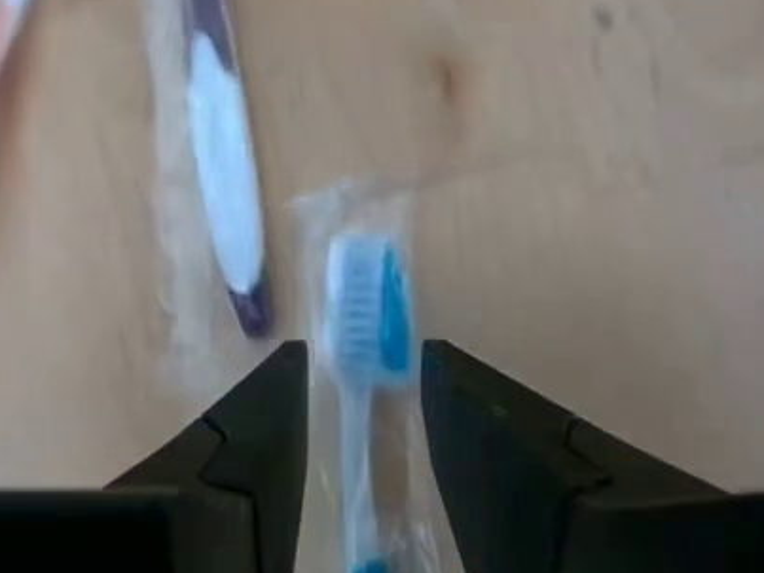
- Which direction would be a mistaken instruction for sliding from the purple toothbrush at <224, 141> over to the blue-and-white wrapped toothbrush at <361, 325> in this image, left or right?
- left
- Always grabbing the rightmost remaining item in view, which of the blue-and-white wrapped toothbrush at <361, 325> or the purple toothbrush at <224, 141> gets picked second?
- the purple toothbrush
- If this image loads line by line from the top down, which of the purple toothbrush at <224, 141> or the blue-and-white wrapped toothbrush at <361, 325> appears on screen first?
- the purple toothbrush
